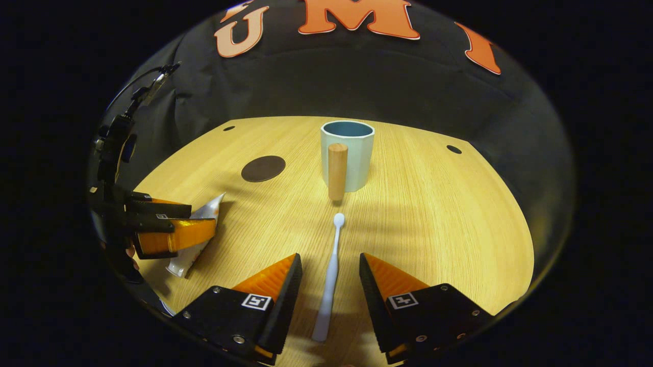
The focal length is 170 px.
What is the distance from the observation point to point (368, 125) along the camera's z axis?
21.3cm

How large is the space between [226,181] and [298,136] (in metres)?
0.222

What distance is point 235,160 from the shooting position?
1.076 ft

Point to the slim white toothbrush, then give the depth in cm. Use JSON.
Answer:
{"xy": [329, 278], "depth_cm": 14.3}

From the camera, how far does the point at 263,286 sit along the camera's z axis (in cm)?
8.5

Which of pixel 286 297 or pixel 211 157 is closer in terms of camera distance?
pixel 286 297

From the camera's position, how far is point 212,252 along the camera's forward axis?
0.536 ft

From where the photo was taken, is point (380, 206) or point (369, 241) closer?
point (369, 241)

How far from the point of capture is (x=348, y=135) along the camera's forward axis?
0.795 feet

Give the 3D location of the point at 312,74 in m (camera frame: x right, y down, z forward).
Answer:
(-0.047, -0.395, 0.382)

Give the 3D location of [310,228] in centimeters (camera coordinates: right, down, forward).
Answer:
(-2.1, 5.7, 19.9)

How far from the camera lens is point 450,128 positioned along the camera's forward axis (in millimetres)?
402

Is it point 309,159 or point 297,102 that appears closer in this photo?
point 309,159

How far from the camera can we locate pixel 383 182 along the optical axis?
0.263 m

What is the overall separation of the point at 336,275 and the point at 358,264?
29 millimetres

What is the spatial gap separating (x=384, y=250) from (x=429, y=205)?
0.389 feet

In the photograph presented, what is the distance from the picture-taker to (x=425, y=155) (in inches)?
13.01

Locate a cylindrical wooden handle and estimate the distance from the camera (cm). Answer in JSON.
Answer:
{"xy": [336, 173], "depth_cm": 17.8}

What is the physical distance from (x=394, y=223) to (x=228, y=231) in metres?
0.229
